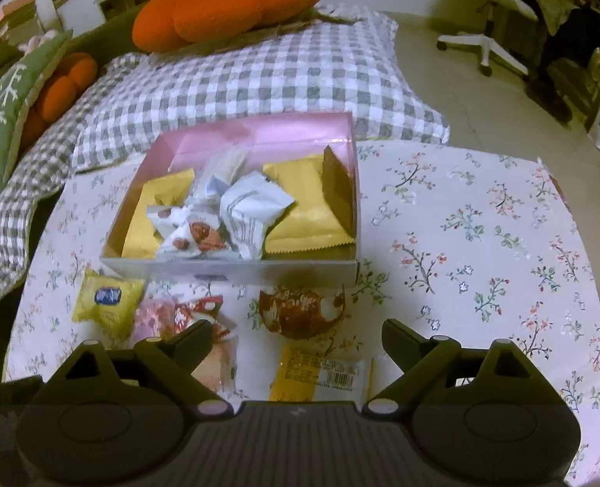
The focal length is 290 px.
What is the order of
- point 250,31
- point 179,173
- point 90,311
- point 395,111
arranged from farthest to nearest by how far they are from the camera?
point 250,31
point 395,111
point 179,173
point 90,311

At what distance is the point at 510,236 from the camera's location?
0.250 meters

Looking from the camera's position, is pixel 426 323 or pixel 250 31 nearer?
pixel 426 323

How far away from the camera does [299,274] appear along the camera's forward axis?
0.226 metres

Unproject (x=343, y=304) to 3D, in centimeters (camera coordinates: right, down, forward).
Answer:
(3.2, 4.5, 20.9)

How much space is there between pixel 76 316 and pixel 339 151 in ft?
1.170

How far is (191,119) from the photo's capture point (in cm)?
35.3

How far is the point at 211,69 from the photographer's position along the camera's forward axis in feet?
1.172

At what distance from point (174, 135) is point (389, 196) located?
28.3cm

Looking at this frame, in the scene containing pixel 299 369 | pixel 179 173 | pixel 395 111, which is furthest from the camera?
pixel 395 111

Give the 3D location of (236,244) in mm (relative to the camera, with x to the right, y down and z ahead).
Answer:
(-55, 0, 246)

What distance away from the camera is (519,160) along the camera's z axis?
306 mm

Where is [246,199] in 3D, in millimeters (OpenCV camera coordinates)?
(-43, -35, 227)

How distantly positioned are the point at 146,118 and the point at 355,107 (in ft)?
0.971

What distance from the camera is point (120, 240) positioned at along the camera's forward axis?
0.890 feet

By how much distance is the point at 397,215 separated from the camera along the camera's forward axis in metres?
0.277

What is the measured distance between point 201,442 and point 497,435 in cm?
5.8

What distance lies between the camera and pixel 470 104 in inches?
36.40

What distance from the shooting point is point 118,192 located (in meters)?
0.350

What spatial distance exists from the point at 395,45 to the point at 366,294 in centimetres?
158.9

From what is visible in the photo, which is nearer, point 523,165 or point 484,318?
point 484,318

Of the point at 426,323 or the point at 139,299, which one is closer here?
the point at 426,323

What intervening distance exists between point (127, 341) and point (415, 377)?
10.88 inches
